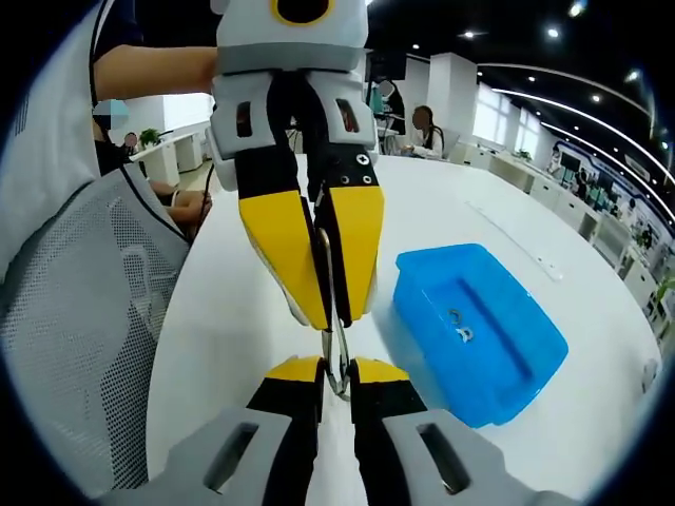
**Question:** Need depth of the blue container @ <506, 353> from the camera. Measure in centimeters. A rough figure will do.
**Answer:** Maybe 16 cm.

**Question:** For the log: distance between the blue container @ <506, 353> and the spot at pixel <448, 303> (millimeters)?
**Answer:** Approximately 89 mm.

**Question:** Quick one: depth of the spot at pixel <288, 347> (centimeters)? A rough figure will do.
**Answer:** The spot at pixel <288, 347> sits about 17 cm away.

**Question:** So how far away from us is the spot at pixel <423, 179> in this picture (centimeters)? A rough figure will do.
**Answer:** The camera is 59 cm from the spot at pixel <423, 179>.

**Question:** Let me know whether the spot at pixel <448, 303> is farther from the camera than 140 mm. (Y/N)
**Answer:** Y

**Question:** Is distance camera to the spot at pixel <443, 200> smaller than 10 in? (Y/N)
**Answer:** N

